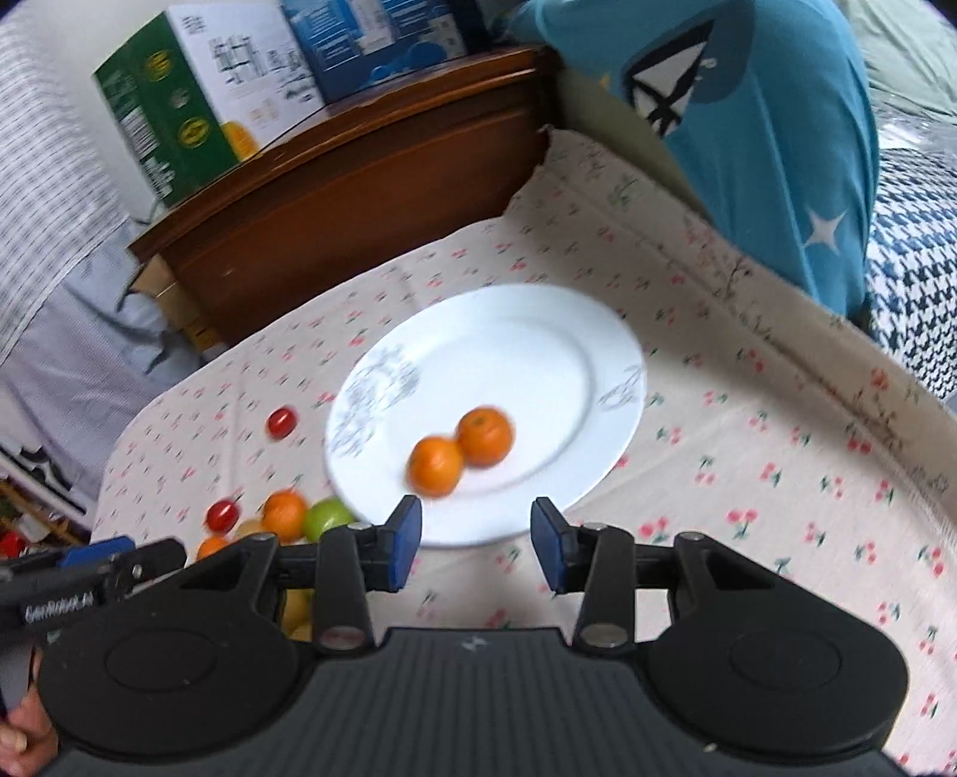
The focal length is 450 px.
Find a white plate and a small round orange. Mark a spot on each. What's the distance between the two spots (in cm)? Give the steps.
White plate: at (543, 354), depth ≈ 29.0 cm
Small round orange: at (436, 465), depth ≈ 22.7 cm
Difference in the image plane ≈ 9.1 cm
Depth difference = 29.0 - 22.7 = 6.3 cm
Total distance = √(difference in the image plane² + depth difference²) = √(9.1² + 6.3²) = 11.1 cm
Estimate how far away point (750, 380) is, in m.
0.220
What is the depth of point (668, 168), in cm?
22.7
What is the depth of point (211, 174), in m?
0.344
